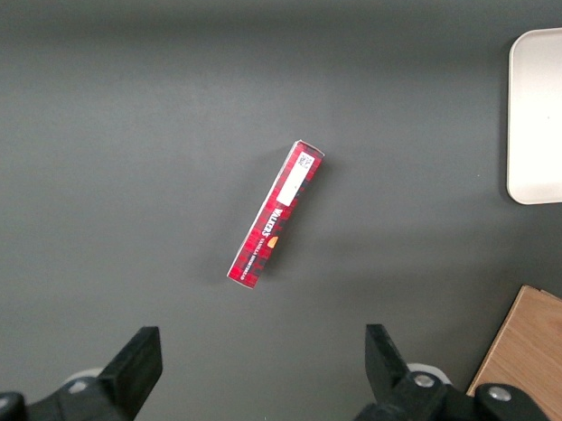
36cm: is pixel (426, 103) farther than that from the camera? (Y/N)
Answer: Y
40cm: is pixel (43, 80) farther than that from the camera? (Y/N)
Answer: Y
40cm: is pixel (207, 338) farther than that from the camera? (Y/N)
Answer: Y
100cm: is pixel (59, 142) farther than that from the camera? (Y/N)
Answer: N
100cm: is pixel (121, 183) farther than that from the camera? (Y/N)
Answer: N
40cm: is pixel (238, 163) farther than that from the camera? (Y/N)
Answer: Y
